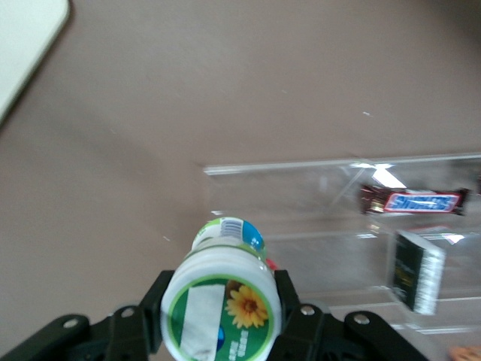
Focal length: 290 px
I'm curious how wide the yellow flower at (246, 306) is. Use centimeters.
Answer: 1.4 centimeters
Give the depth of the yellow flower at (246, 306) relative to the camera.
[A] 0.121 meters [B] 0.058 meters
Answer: [A]
